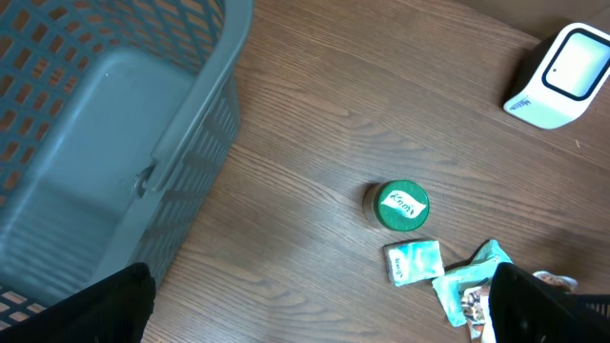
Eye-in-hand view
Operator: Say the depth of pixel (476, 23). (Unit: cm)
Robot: 51.0 centimeters.
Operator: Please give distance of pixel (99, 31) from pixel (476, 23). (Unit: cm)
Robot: 56.9 centimeters.
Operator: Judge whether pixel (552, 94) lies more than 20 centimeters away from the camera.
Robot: Yes.
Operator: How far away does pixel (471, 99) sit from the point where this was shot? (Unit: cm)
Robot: 49.5 centimeters.
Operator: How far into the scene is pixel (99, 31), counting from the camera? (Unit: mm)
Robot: 404 millimeters.
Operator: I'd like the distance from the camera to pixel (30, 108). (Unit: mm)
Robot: 382 millimeters.
